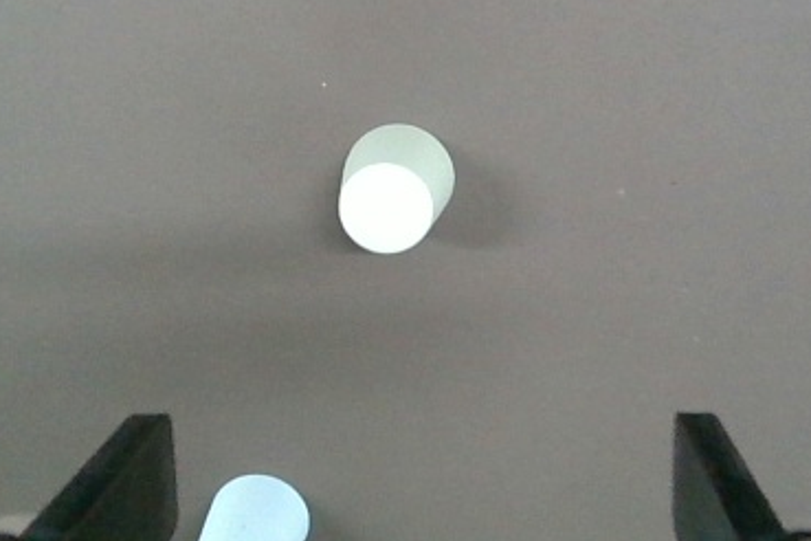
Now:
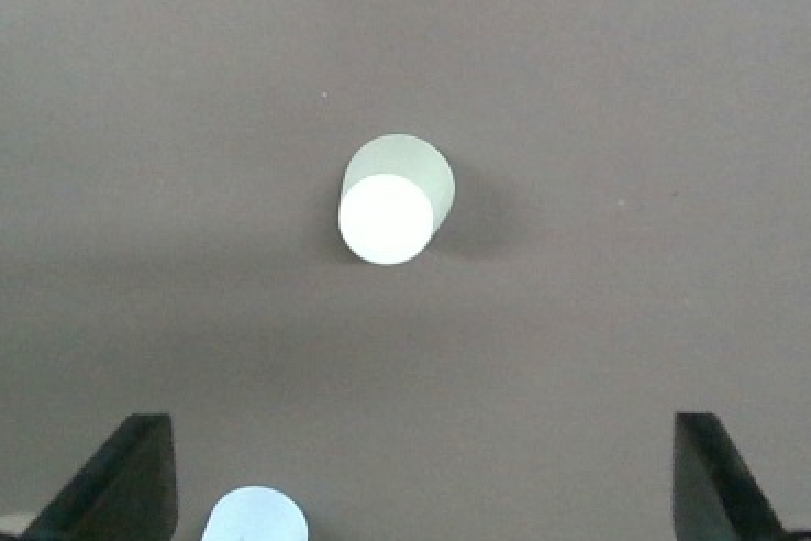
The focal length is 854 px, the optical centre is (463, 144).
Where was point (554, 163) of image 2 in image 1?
[554, 153]
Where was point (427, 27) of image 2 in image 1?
[427, 17]
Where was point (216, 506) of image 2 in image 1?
[217, 495]
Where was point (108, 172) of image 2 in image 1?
[109, 162]
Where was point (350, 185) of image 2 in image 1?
[350, 175]
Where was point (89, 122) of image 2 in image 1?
[89, 112]
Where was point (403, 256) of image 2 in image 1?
[403, 245]
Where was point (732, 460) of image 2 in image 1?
on the gripper
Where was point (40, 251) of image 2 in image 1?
[41, 242]
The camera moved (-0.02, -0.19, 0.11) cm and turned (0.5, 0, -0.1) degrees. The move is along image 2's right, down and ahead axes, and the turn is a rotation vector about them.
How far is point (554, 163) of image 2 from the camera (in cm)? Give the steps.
Match in image 1: (554, 153)
Lens distortion: small
Without the rotation = (554, 153) rotated by (-0.5, 0, 0.1) degrees = (554, 161)
Parallax in y = 161 − 163 = -2 px, too small to triangulate
Depth by eye ≈ 58.7 cm
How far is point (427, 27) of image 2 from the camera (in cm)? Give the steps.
Match in image 1: (427, 17)
Lens distortion: small
Without the rotation = (427, 17) rotated by (-0.5, 0, 0.1) degrees = (427, 25)
Parallax in y = 25 − 27 = -2 px, too small to triangulate
Depth by eye ≈ 57.2 cm
